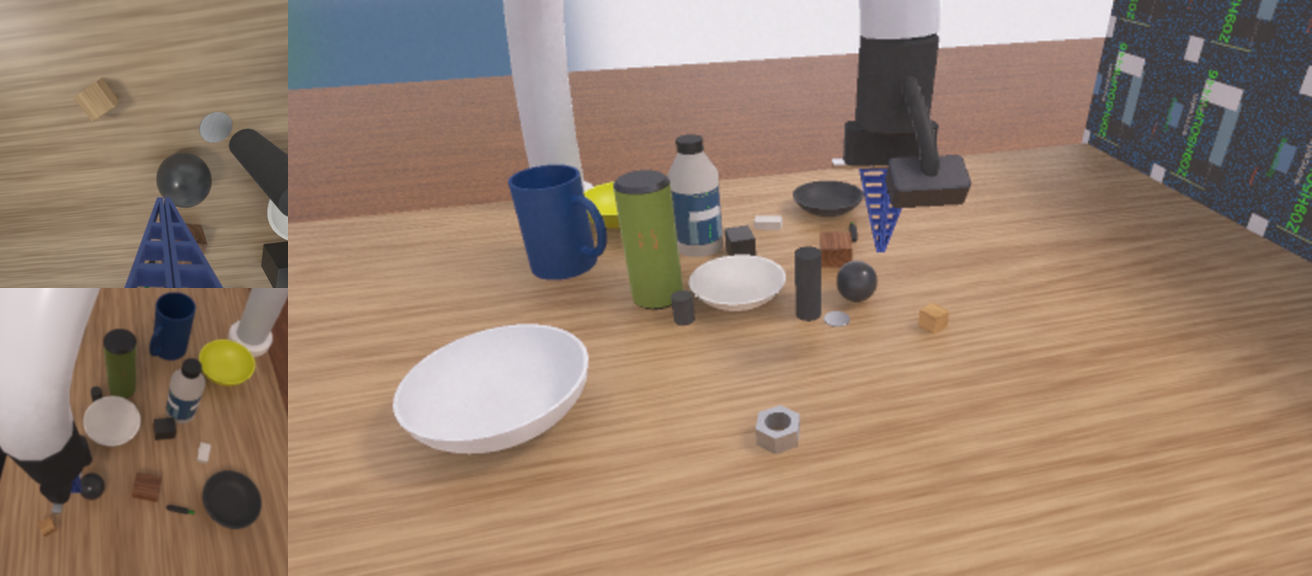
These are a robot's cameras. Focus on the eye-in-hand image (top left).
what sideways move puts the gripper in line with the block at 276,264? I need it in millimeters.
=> 117 mm to the right.
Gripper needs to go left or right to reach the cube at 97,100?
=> Left.
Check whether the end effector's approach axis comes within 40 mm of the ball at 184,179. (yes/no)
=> Yes.
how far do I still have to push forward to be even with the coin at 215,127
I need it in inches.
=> ~2.4 in.
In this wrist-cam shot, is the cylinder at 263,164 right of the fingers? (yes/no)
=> Yes.
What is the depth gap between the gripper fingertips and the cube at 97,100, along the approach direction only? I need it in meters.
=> ~0.040 m.
